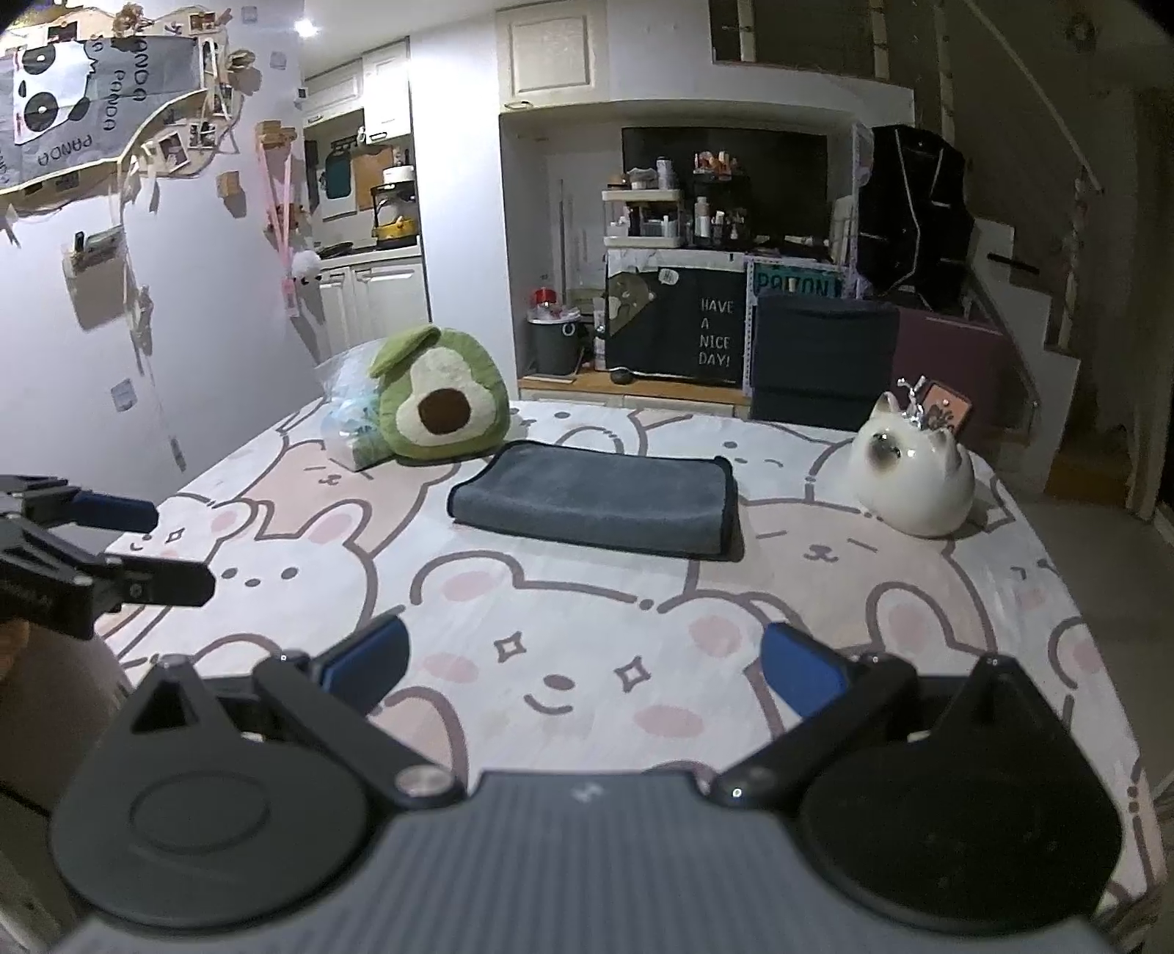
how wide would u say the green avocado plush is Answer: ~17 cm.
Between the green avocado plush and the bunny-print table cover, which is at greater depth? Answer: The green avocado plush.
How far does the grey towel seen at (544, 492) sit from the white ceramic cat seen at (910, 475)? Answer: ~41 cm.
